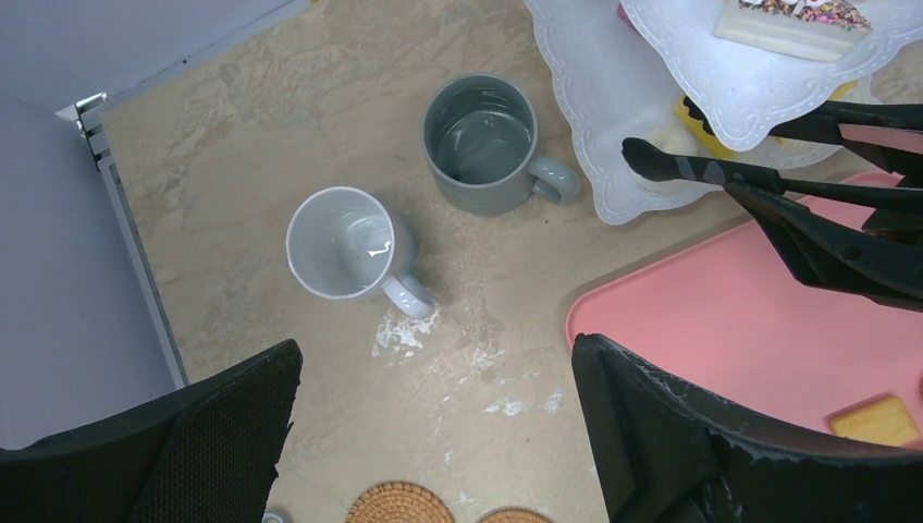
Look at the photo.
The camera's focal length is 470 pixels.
[request] Would a small rightward shift of the gripper, as seen by the wrist camera, take it away from or toward the white mug at <351, 250>? Return JSON.
[reply] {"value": "away from"}
[request] Once the picture is rotated 180 degrees, which would have the larger top-origin y pixel value, the grey mug at <489, 166> or the white mug at <351, 250>? Return JSON.
[reply] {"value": "the grey mug"}
